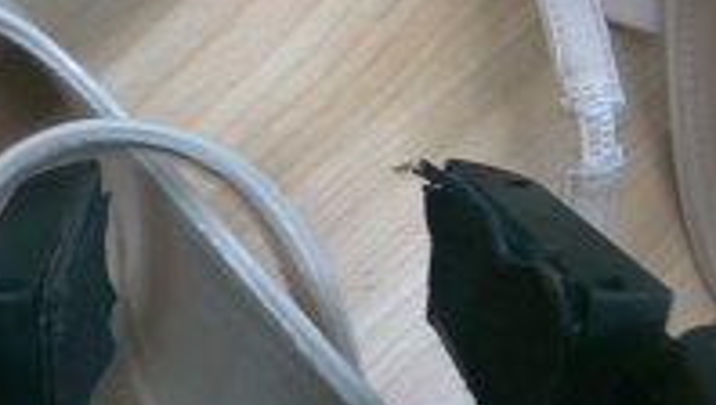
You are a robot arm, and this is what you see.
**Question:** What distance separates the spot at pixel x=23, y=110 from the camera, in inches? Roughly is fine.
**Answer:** The camera is 5 in from the spot at pixel x=23, y=110.

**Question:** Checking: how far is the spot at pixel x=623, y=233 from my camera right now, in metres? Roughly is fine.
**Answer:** The camera is 0.18 m from the spot at pixel x=623, y=233.

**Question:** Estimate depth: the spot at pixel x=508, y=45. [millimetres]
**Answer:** About 178 mm from the camera.

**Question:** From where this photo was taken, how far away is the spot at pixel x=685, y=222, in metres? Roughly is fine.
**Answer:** 0.18 m from the camera.

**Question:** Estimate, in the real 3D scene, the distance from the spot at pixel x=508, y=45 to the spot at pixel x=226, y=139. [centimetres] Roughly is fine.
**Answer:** About 7 cm, straight-line.

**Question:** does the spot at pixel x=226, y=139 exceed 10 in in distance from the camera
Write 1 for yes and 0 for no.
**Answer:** 0

